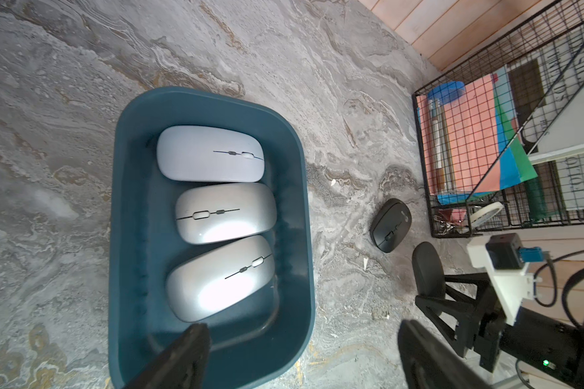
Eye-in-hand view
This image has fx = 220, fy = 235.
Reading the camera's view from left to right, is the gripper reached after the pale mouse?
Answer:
Yes
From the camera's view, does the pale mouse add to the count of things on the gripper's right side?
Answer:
No
